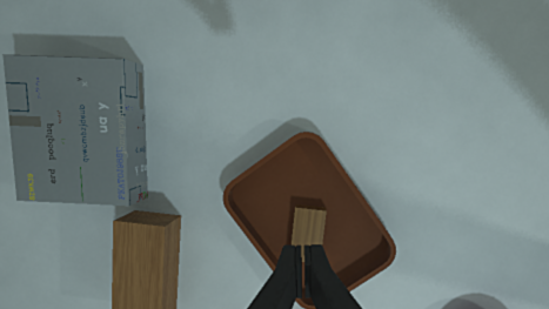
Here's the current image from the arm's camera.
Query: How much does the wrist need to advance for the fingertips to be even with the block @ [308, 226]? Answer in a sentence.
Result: Projected onto the approach axis, the distance from the fingertips to the block @ [308, 226] comes to 220 mm.
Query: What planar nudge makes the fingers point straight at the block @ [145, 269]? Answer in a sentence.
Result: To point right at the block @ [145, 269], I need to shift 147 mm to the left and 90 mm down.
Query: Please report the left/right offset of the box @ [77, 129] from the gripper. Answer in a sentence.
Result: In the left-right direction, the box @ [77, 129] is displaced from the claw by 201 mm to the left.
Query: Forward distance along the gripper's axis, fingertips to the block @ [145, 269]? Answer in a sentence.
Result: Along the gripper's pointing direction, the block @ [145, 269] lies ahead of the fingertips by 198 mm.
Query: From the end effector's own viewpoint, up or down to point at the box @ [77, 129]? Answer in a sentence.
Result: Per the wrist feed, pointing the jaws at the box @ [77, 129] needs a move up.
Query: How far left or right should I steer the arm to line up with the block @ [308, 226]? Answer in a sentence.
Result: The off-center distance of the block @ [308, 226] from the gripper centerline is 7 mm to the right.
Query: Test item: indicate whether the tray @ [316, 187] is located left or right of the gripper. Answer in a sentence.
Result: To bring the tool in line with the tray, nudge it right.
